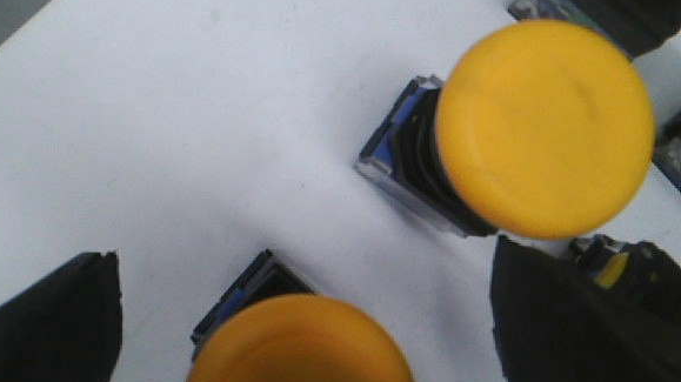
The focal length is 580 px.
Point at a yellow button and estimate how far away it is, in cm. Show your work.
Position in the image: (546, 131)
Edges: (436, 129), (653, 129)
Apparent span = 653 - 436 = 217 px
Actual span: about 3.8 cm
Distance from the camera = focal length * actual span / apparent span = 580 * 3.8 / 217 = 10.2 cm
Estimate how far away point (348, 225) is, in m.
0.168
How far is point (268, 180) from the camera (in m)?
0.167
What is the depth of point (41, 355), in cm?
8.0
